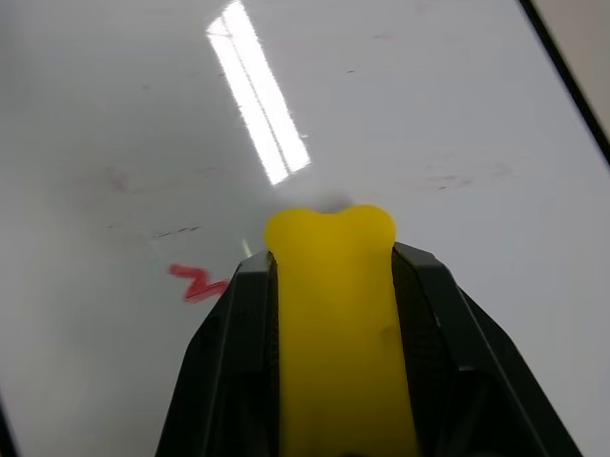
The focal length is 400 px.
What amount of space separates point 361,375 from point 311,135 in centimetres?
7.4

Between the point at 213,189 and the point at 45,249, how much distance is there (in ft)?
0.164

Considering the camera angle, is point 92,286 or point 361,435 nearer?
point 361,435

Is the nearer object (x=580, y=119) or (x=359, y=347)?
(x=359, y=347)

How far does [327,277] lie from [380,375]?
2.3 centimetres

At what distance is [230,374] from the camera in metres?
0.060

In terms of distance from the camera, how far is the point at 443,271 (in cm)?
7.8

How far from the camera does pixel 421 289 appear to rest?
0.240 feet

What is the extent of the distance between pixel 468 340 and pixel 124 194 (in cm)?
9.8

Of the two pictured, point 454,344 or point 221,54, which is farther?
point 221,54

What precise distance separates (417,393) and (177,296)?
71 millimetres

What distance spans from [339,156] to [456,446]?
0.274 ft

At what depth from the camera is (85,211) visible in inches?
4.40

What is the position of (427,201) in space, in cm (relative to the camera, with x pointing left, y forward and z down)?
(-3.8, 12.4, -0.8)

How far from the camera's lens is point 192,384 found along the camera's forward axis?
0.061 metres

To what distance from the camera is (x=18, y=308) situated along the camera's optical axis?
4.16 inches

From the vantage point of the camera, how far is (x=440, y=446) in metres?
0.066

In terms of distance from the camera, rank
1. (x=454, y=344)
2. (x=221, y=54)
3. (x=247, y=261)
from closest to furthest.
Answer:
(x=454, y=344) < (x=247, y=261) < (x=221, y=54)

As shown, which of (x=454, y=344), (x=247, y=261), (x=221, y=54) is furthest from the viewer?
(x=221, y=54)

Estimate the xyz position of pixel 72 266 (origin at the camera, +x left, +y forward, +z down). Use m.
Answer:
(0.066, 0.109, 0.011)

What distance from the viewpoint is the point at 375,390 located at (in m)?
0.077

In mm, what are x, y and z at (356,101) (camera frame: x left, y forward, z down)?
(-16, 126, -40)

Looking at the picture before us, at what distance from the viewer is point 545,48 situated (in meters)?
0.134
